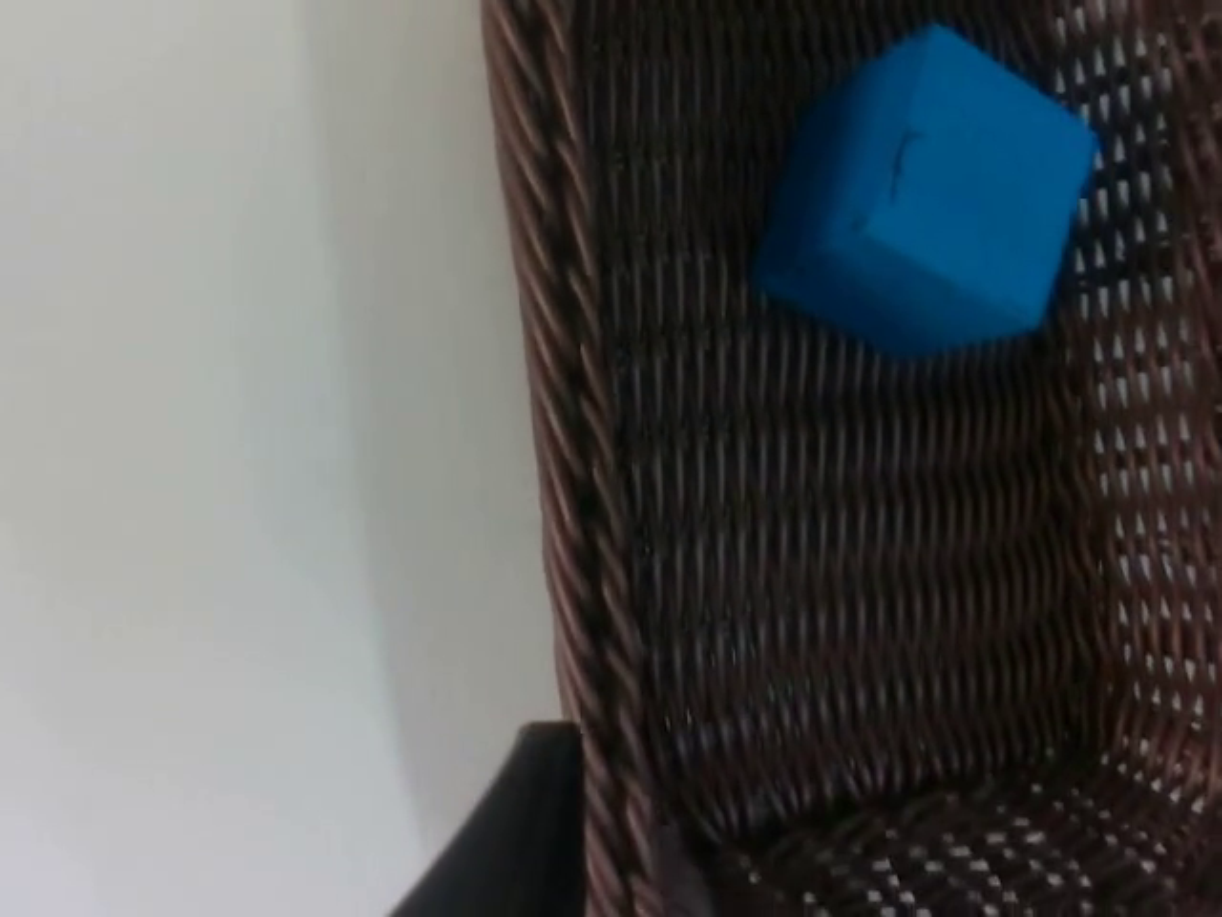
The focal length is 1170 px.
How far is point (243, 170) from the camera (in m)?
0.272
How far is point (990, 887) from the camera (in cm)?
27.5
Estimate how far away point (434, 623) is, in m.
0.282
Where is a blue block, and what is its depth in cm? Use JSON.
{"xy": [928, 193], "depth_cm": 25.1}
